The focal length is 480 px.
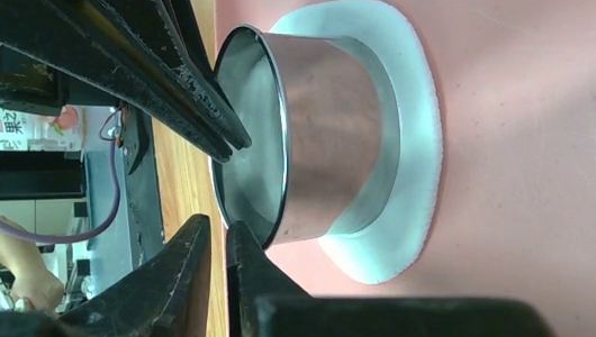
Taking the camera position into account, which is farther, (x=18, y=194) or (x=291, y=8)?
(x=18, y=194)

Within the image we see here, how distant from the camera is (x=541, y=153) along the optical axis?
0.11 metres

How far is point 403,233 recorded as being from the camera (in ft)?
0.47

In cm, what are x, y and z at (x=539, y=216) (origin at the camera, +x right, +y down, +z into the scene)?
(5.1, 1.0, 11.0)

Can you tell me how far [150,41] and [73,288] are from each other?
91.0cm

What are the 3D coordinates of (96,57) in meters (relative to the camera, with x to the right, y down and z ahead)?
(-0.054, -0.030, 0.124)

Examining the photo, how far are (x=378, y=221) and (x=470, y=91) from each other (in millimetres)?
48

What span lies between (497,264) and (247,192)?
0.08m

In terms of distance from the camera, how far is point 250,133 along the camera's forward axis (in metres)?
0.17

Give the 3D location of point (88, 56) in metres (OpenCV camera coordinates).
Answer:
(-0.056, -0.030, 0.123)

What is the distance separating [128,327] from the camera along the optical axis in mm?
69

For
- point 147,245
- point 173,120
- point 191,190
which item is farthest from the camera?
point 147,245

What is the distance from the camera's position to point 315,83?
0.13 m

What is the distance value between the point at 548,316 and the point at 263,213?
0.274ft

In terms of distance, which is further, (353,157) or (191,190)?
(191,190)

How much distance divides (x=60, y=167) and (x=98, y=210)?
3518mm

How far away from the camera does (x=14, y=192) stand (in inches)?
142.47

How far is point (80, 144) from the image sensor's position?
900 mm

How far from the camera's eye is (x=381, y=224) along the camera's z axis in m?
0.15

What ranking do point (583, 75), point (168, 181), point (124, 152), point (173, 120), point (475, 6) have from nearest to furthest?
point (583, 75), point (475, 6), point (173, 120), point (168, 181), point (124, 152)

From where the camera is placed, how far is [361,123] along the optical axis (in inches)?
5.40

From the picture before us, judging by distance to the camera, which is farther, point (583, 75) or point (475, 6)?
point (475, 6)
